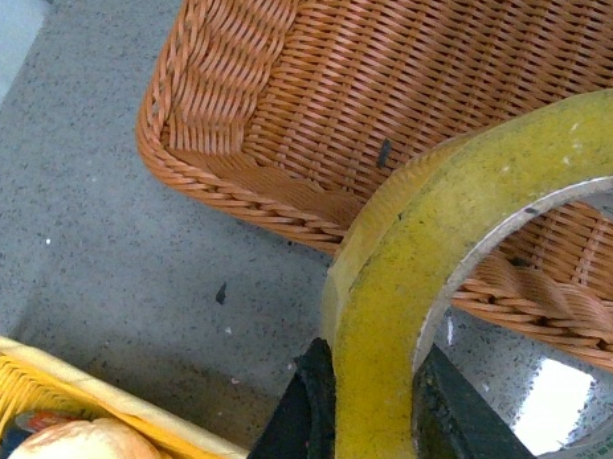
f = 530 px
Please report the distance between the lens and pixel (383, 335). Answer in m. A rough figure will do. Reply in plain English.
That's 0.09 m.
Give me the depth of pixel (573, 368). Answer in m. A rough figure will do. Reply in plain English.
0.26 m.
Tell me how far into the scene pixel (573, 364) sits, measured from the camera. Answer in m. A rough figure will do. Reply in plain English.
0.26 m from the camera.
